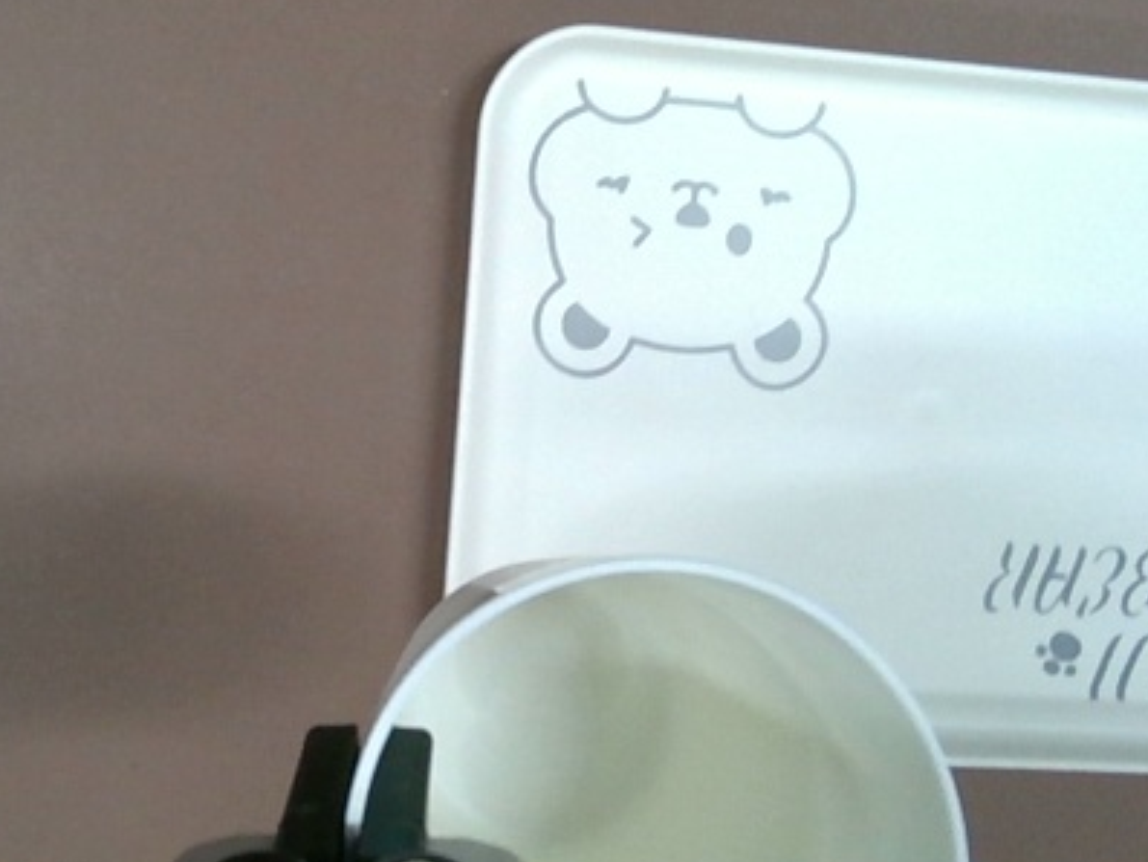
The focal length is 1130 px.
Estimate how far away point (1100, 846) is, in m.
0.378
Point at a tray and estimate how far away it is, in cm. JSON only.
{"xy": [961, 351], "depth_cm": 35.9}
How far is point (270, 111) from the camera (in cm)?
33.7
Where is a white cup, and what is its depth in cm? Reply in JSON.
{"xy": [672, 727], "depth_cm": 20.6}
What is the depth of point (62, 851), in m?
0.350
